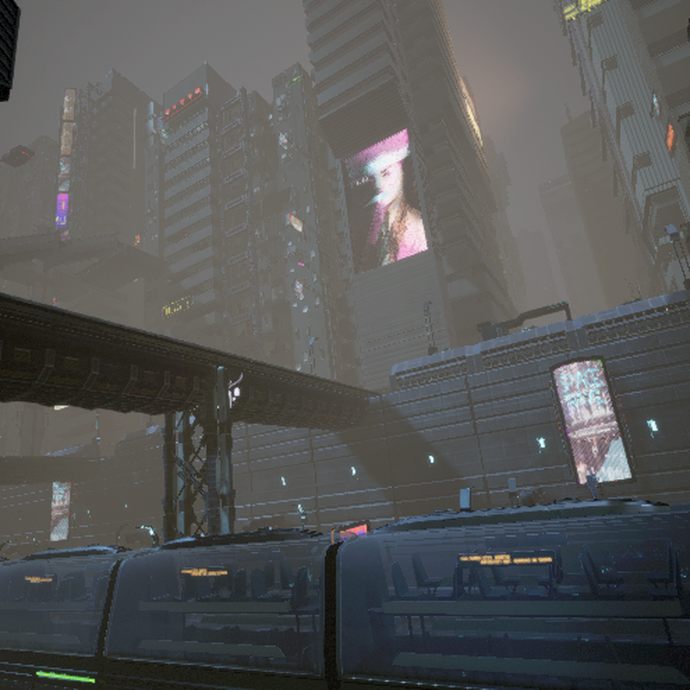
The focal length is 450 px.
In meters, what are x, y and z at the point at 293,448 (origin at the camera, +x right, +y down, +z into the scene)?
(-3.73, 7.65, 32.84)

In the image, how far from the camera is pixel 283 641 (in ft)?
43.4

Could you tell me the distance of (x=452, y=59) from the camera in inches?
2391

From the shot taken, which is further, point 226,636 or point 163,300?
point 163,300

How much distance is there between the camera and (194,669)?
1158cm

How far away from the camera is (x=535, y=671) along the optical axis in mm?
7735

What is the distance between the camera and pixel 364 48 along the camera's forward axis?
49109 millimetres

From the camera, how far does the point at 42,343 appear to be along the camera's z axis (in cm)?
1385

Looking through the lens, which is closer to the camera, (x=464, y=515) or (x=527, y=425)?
(x=464, y=515)

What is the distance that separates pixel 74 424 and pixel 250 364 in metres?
61.5

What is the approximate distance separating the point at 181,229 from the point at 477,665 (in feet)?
206

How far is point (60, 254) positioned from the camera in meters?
53.3

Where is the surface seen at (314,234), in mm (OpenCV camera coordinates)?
(-3471, -12823, 53311)

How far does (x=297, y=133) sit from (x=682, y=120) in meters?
45.6

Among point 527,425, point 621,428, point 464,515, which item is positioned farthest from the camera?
point 527,425

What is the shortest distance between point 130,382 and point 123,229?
7305 cm

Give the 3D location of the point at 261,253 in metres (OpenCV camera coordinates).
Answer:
(-10.39, -11.47, 57.54)

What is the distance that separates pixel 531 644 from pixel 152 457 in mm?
38109

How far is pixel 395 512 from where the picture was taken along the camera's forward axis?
27725mm

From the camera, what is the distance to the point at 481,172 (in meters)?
63.4

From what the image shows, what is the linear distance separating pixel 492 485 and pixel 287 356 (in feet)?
113

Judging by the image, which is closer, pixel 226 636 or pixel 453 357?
pixel 226 636

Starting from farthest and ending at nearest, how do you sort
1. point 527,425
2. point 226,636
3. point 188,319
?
point 188,319
point 527,425
point 226,636
